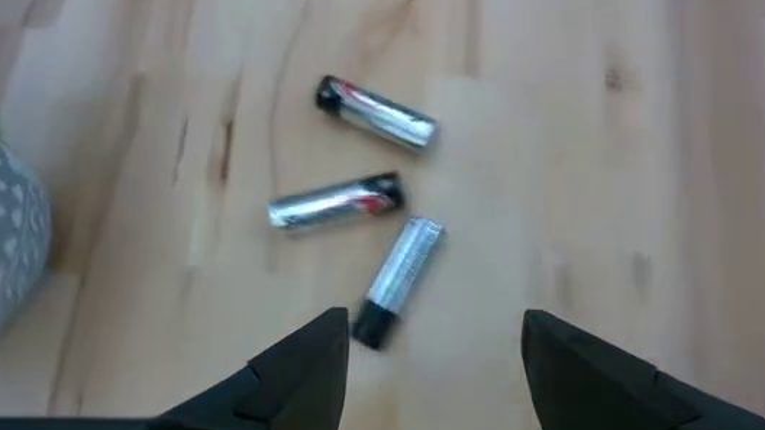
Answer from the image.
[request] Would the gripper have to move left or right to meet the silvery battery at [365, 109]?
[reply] Left
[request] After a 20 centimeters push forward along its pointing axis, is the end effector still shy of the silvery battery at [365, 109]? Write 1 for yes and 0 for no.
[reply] 0
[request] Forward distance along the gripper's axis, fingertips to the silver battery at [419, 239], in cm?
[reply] 6.2 centimeters
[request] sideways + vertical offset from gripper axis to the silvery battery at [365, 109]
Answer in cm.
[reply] Left 2.3 centimeters, then up 4.5 centimeters
